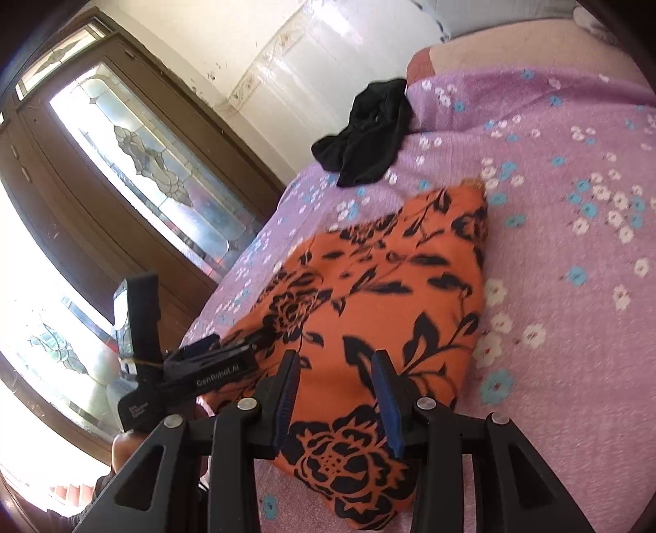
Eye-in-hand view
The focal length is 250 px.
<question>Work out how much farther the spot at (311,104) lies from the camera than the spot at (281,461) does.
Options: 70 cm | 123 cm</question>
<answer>70 cm</answer>
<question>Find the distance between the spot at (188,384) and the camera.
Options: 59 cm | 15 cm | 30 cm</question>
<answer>15 cm</answer>
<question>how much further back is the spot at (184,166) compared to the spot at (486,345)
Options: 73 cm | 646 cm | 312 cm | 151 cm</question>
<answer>73 cm</answer>
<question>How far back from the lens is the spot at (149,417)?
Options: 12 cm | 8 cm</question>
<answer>12 cm</answer>
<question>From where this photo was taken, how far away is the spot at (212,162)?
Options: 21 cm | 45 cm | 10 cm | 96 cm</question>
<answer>96 cm</answer>
